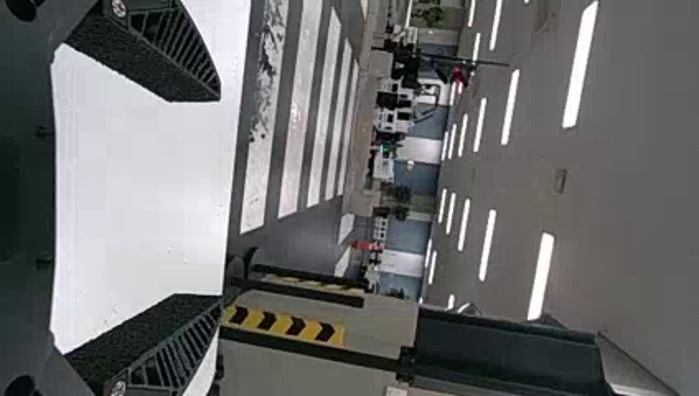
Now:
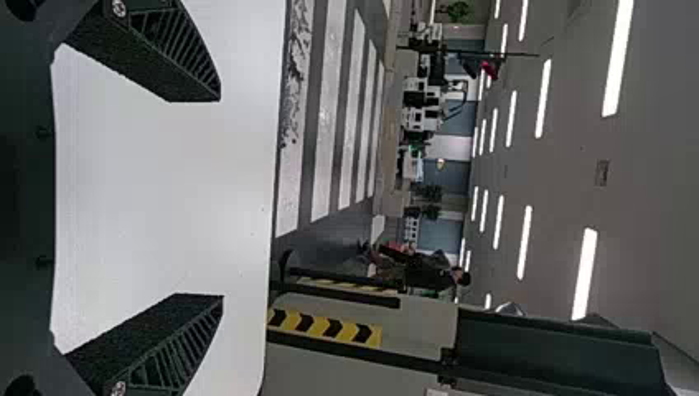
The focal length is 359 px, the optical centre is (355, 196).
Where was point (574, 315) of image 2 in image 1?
[529, 316]
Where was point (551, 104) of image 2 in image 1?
[517, 113]
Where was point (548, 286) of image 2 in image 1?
[507, 287]
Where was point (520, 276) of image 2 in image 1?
[482, 277]
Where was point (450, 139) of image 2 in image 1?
[421, 142]
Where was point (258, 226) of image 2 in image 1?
[217, 224]
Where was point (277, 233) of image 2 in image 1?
[242, 229]
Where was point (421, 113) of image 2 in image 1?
[393, 114]
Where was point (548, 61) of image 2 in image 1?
[516, 72]
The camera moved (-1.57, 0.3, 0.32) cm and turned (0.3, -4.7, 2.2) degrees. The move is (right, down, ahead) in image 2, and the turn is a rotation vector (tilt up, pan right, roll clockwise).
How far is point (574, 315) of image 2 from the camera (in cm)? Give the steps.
Match in image 1: (529, 316)
Lens distortion: small
Without the rotation = (529, 316) rotated by (-0.3, 4.7, -2.2) degrees = (572, 316)
Parallax in x = 572 - 574 = -2 px, too small to triangulate
Depth: about 382.1 cm
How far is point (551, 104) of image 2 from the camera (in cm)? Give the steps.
Match in image 1: (517, 113)
Lens distortion: small
Without the rotation = (517, 113) rotated by (-0.3, 4.7, -2.2) degrees = (550, 105)
Parallax in x = 550 - 551 = -1 px, too small to triangulate
Depth: about 541.7 cm
